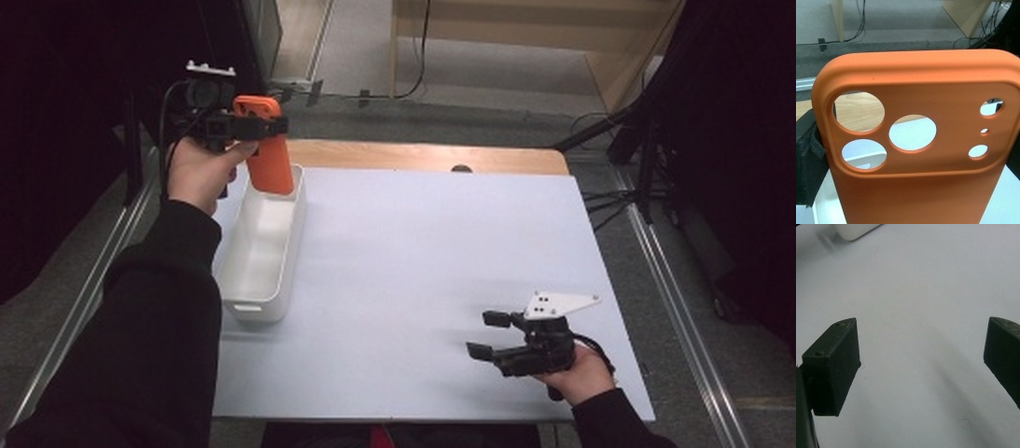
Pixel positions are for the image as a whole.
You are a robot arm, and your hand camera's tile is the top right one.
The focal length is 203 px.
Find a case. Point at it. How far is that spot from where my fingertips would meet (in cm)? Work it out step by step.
Where the fingertips would meet: at (911, 115), depth ≈ 11.2 cm
Case: at (939, 187), depth ≈ 9.0 cm
Forward = object depth - fingertip depth = 9.0 - 11.2 = -2.2 cm
Right of the fingertips ≈ 1.0 cm
Down from the fingertips ≈ 3.2 cm
Straight-line distance = sqrt(forward^2 + right^2 + down^2) = sqrt((-2.2)^2 + 1.0^2 + 3.2^2) = 4.0 cm
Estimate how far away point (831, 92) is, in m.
0.065
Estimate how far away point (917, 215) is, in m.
0.101
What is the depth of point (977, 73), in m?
0.065
